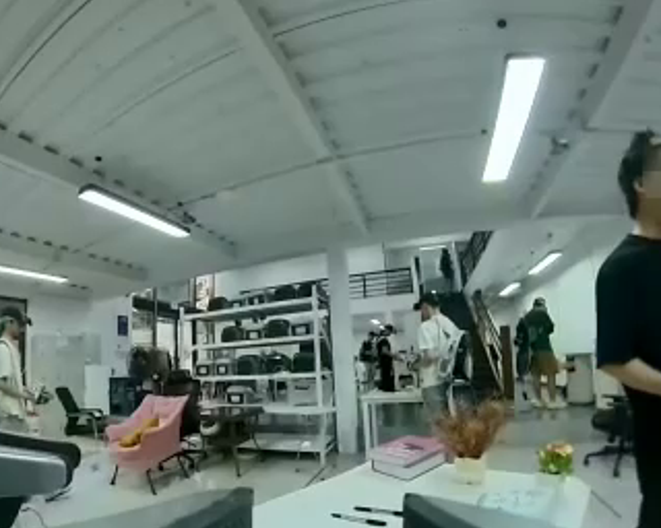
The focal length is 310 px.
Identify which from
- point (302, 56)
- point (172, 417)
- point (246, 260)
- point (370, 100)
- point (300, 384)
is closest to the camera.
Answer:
point (302, 56)

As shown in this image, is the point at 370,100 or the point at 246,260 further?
the point at 246,260

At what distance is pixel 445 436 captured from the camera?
0.763 metres

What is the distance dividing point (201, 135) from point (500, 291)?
4940 mm

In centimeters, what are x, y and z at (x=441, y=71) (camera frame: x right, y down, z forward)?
(68.5, -125.0, 188.4)

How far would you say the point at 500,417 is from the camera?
731mm

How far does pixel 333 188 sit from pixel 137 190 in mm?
1924

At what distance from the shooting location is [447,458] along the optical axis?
91.9 centimetres

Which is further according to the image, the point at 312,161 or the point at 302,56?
the point at 312,161

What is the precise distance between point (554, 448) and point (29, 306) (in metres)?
6.474

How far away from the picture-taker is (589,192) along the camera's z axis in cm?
300.2

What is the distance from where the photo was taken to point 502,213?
3514mm

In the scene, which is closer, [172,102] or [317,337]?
[172,102]

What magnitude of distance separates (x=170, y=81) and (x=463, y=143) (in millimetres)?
2212

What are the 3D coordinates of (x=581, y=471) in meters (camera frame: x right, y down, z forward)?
(2.179, 1.600, 1.833)

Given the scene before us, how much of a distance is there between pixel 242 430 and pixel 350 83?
3495 millimetres

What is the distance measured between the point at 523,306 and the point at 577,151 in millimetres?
3275

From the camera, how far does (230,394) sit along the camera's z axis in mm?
3514

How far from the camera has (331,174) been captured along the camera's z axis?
107.38 inches

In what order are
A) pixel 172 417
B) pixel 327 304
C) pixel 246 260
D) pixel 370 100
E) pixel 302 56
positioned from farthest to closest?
pixel 246 260 > pixel 327 304 > pixel 172 417 > pixel 370 100 > pixel 302 56

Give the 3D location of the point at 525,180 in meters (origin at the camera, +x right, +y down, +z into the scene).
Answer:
(1.991, -0.942, 3.025)

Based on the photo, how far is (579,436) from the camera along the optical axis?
264.1 centimetres

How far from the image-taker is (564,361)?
12.017ft
